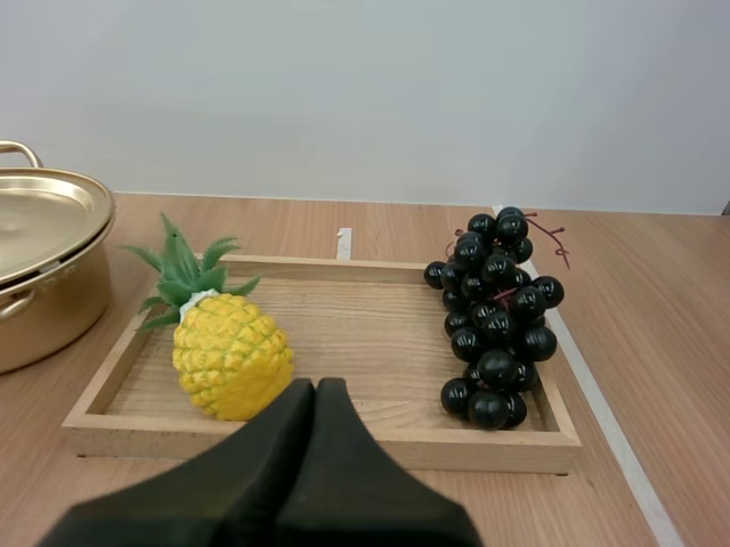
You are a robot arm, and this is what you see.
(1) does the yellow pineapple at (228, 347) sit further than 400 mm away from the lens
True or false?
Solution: false
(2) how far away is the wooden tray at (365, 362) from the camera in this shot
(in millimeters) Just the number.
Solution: 283
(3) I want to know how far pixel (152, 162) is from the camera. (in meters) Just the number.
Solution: 0.455
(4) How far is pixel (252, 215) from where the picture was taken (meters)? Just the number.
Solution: 0.448
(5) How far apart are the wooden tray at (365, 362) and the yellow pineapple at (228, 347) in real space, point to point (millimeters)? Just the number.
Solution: 98
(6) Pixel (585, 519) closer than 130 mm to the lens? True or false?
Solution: false
